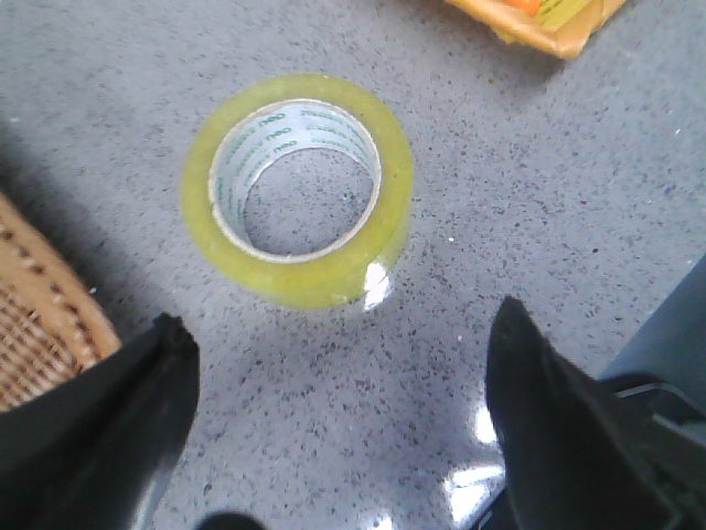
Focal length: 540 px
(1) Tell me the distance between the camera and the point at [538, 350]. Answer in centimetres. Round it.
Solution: 9
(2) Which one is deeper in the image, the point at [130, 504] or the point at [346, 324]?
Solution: point at [346, 324]
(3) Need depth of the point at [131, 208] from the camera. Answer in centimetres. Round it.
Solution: 31
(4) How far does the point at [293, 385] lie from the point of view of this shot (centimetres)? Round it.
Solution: 27
